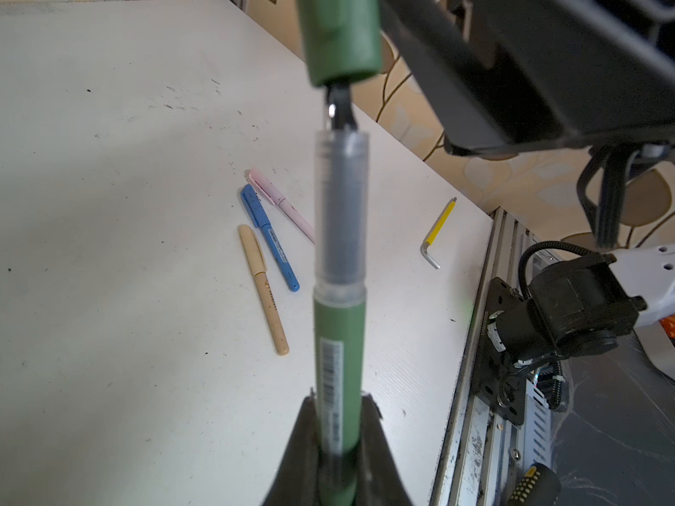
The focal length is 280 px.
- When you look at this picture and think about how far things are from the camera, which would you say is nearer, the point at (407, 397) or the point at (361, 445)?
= point at (361, 445)
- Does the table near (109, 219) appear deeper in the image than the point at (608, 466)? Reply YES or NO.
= NO
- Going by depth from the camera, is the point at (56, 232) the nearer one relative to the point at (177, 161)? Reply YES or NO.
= YES
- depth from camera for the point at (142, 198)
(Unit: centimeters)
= 29.2
